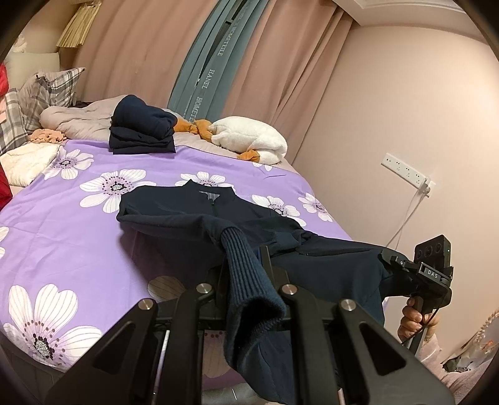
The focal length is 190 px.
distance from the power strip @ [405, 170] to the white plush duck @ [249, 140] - 97 centimetres
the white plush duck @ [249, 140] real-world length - 47 centimetres
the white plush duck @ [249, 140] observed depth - 102 centimetres
